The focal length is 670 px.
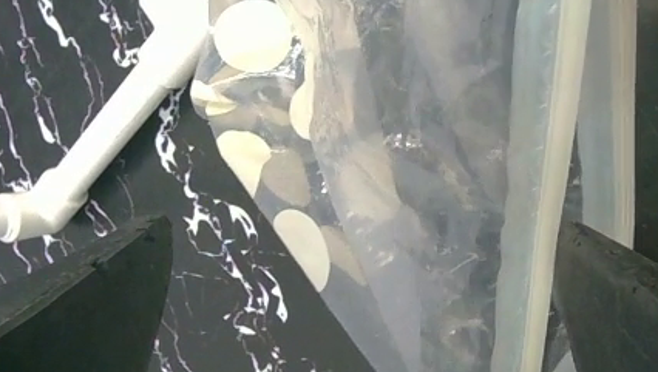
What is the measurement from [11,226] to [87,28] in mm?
144

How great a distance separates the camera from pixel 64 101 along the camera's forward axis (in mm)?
494

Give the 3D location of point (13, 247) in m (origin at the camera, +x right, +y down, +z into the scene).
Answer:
(-0.251, 0.049, 0.549)

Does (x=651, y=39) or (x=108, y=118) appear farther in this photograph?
(x=108, y=118)

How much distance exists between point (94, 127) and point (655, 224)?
33.8 centimetres

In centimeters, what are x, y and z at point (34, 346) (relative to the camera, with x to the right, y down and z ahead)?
(-4.0, 2.2, 9.4)

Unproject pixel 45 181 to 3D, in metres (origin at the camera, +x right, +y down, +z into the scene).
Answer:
(-0.195, -0.004, 0.473)

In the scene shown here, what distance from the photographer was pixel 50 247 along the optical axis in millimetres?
523

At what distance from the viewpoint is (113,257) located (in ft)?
0.397

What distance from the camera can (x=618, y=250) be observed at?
0.392 feet

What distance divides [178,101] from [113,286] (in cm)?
32.5

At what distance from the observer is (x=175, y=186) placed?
0.442 m

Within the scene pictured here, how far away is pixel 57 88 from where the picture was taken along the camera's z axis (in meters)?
0.495

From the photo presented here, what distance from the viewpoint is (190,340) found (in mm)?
451

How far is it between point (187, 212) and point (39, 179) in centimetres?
12.0

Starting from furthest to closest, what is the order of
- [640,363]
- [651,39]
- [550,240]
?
[651,39]
[550,240]
[640,363]

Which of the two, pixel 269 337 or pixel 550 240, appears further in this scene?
pixel 269 337

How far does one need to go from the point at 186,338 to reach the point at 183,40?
19.7 centimetres

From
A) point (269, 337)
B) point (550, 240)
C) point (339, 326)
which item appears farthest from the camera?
point (269, 337)

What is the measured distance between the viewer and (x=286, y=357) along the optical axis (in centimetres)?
40.8

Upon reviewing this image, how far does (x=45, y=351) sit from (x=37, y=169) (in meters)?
0.462

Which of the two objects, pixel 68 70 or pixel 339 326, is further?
pixel 68 70

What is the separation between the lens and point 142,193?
460mm
